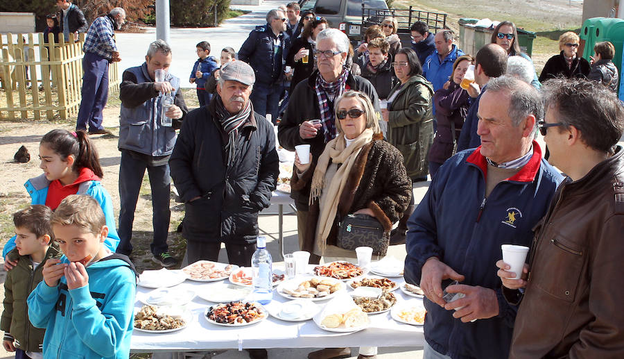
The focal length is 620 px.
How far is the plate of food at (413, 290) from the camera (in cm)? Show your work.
Endpoints: (400, 287), (423, 294)
Actual span ≈ 14.8 cm
Span in pixels = sqrt((423 - 400)^2 + (294 - 287)^2) = 24 px
Distance from the camera = focal length * actual span / span in pixels = 620 * 14.8 / 24 = 382.3 cm
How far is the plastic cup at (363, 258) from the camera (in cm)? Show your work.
Endpoints: (364, 246), (364, 269)
Actual span ≈ 15.3 cm
Span in pixels = 269 - 246 = 23 px
Distance from the camera = focal length * actual span / span in pixels = 620 * 15.3 / 23 = 412.4 cm
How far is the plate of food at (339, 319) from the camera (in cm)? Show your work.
Endpoints: (318, 326), (368, 316)
Actual span ≈ 27.5 cm
Span in pixels = sqrt((368 - 318)^2 + (326 - 316)^2) = 51 px
Distance from the camera = focal length * actual span / span in pixels = 620 * 27.5 / 51 = 334.3 cm
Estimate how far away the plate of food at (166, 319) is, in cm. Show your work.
Endpoints: (134, 318), (190, 320)
Actual span ≈ 30.2 cm
Span in pixels = sqrt((190 - 134)^2 + (320 - 318)^2) = 56 px
Distance from the camera = focal length * actual span / span in pixels = 620 * 30.2 / 56 = 334.4 cm
